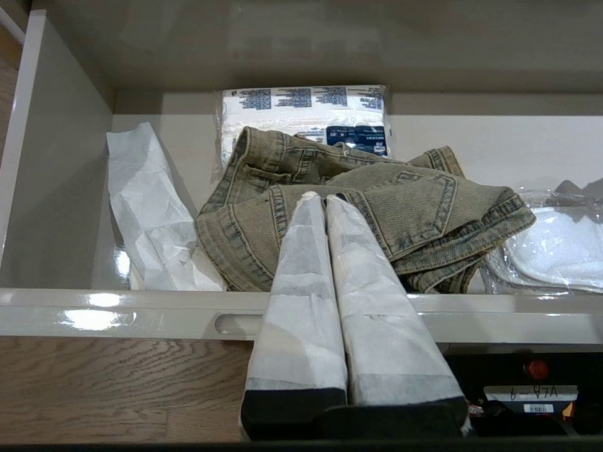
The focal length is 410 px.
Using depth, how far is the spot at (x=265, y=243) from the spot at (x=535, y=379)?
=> Approximately 477 mm.
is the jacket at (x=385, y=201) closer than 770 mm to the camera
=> yes
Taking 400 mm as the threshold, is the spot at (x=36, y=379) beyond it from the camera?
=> yes
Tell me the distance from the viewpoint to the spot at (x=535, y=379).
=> Estimated at 584 mm.
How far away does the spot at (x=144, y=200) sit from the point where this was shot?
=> 430 mm or so.
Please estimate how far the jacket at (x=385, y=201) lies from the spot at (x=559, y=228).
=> It's about 280 mm.
